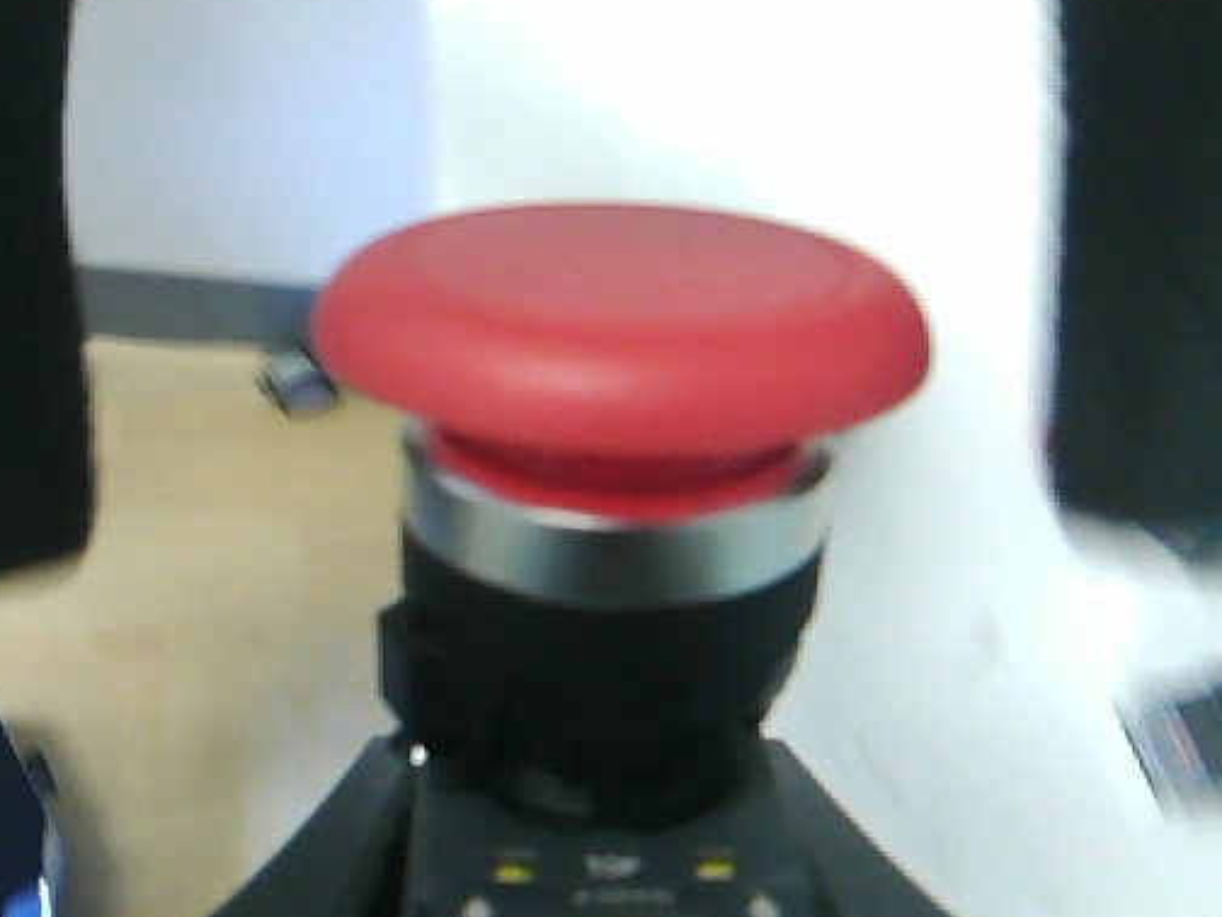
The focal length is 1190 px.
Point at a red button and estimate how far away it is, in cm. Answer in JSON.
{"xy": [617, 360], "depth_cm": 7.1}
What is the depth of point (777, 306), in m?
0.076
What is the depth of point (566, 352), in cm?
7.1
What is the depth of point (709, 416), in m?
0.071
